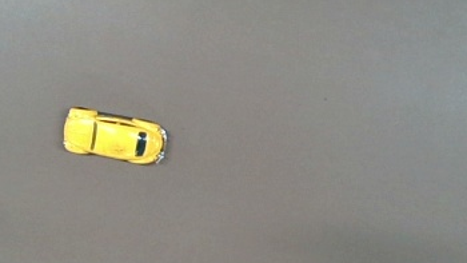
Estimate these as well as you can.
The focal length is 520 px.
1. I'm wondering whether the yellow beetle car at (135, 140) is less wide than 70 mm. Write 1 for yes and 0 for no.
1
